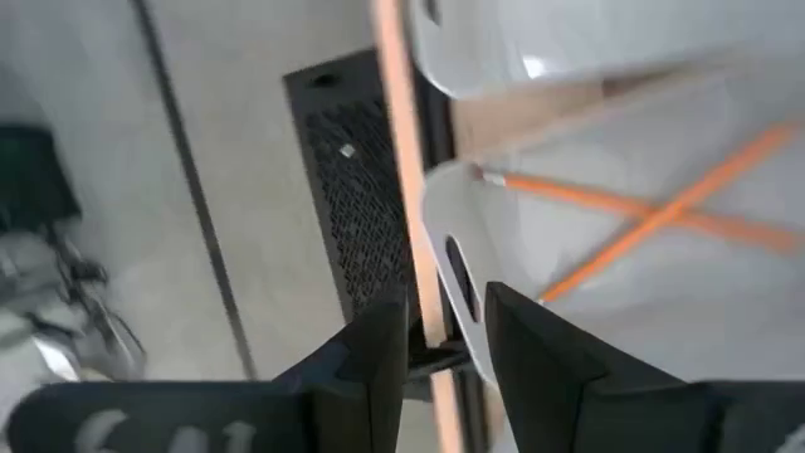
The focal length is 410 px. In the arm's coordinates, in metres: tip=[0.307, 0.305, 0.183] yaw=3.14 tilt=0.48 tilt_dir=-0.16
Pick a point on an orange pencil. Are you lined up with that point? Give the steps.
Orange pencil: at (777, 136)
Where the gripper would land: (549, 191)
Offset right in the image ~ 0.112 m
Offset up in the image ~ 0.036 m
Image right, in the arm's axes = (cos(yaw), sin(yaw)) = (cos(3.14), sin(3.14)) = (-1.000, 0.002)
Image up, in the arm's axes = (-sin(yaw), cos(yaw)) = (-0.002, -1.000)
Move = offset right * image right + offset up * image up = 0.112 * (-1.000, 0.002) + 0.036 * (-0.002, -1.000) = (-0.112, -0.036) m
Target = tip + move = (0.307, 0.305) + (-0.112, -0.036) = (0.195, 0.269) m
Length of the move = sqrt((-0.112)**2 + (-0.036)**2) = 0.118 m
Lined up (within 0.02 m)? 0.118 >= 0.02, so no
